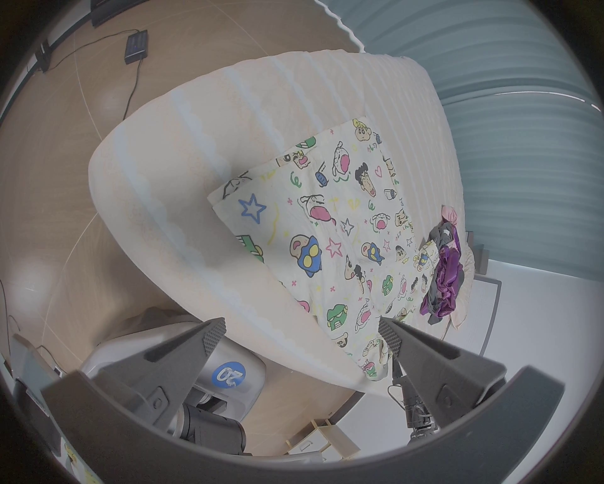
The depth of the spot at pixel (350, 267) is 24.3 centimetres.
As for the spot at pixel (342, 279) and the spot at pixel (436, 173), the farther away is the spot at pixel (436, 173).
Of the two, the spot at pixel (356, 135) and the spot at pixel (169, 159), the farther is the spot at pixel (356, 135).
